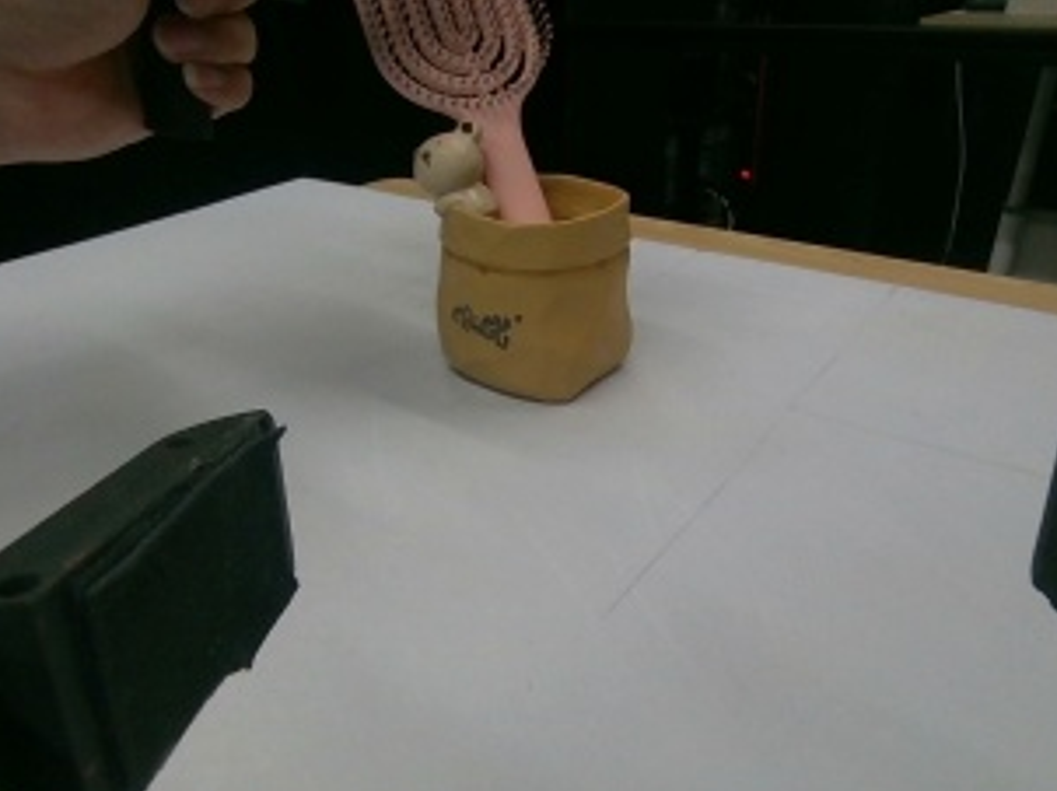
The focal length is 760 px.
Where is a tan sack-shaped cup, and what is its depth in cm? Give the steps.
Location: (533, 278)
Edges: (439, 288), (624, 288)
Size in pixels = 624 - 439 = 185 px
Actual size ~ 7.7 cm
Depth = focal length * actual size / size in pixels = 760 * 7.7 / 185 = 31.6 cm
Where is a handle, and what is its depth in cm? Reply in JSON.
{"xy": [180, 113], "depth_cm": 28.3}
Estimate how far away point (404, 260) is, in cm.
47.7
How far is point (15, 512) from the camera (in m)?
0.266
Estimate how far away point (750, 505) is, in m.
0.256
